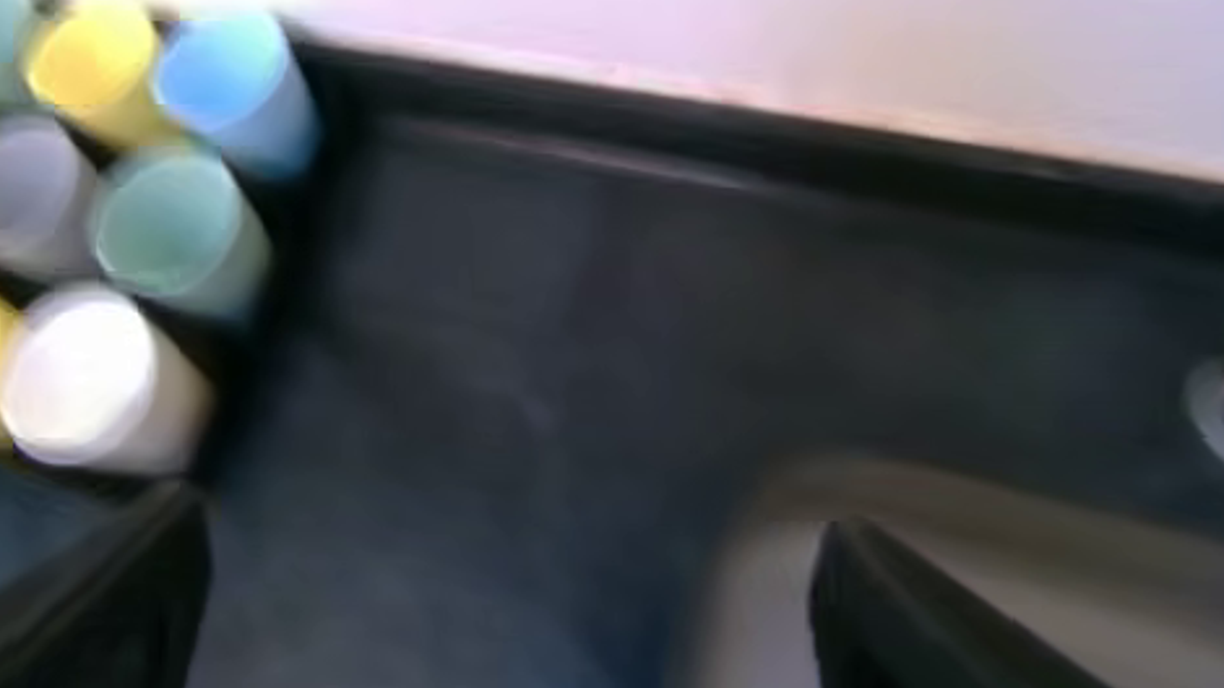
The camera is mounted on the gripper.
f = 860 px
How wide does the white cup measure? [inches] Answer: Approximately 3.7 inches.
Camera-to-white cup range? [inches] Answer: It's about 15.2 inches away.
